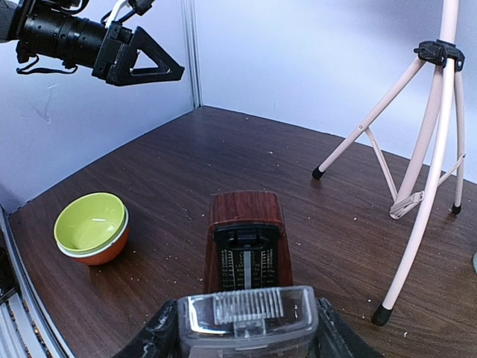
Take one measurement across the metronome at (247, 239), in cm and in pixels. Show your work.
Physical size: about 4.0 cm
Edges: (207, 243), (286, 236)
Apparent size = sqrt((286 - 207)^2 + (243 - 236)^2) = 79 px
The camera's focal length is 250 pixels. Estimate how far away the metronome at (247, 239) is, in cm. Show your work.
Distance from the camera = focal length * physical size / apparent size = 250 * 4.0 / 79 = 12.7 cm
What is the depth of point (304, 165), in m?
0.521
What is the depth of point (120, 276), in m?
0.307
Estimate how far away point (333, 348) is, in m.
0.062
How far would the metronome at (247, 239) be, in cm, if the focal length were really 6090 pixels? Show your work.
Distance from the camera = focal length * physical size / apparent size = 6090 * 4.0 / 79 = 308.4 cm
